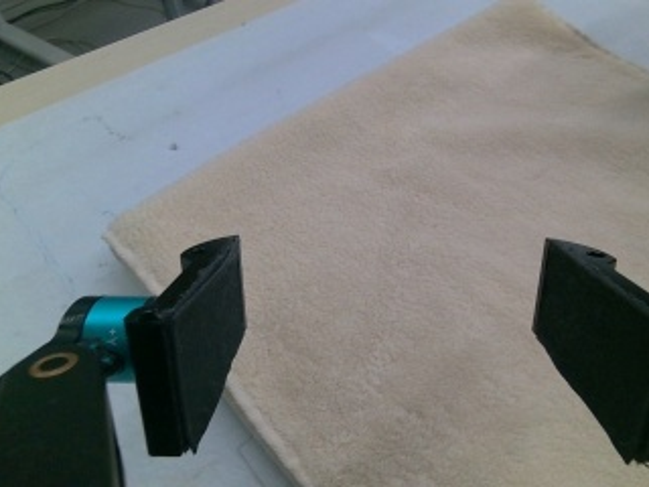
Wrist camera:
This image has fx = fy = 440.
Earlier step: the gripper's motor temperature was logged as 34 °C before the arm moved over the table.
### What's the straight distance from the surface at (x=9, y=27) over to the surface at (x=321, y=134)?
approx. 1585mm

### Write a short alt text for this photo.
A gripper's two open black jaws hover above a beige cloth spread on a pale, marked tabletop.

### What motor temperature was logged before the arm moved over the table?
The logged motor temperature was 34 °C.

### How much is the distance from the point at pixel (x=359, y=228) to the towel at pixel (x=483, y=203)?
approx. 71mm

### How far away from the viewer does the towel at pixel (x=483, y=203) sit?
approx. 241mm

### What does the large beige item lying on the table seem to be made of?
Soft, fuzzy fabric

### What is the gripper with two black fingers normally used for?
It is normally used for grasping and holding objects so they can be picked up or moved.

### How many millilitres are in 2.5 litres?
2,500 millilitres

